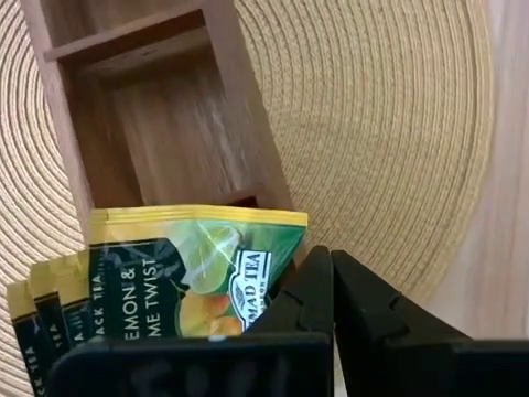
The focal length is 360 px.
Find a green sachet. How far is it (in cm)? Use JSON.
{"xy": [190, 260], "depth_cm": 11.2}
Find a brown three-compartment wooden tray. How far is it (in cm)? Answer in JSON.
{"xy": [155, 98], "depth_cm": 18.3}
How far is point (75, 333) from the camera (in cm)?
11.0
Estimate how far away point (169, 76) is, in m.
0.18
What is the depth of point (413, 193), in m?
0.18
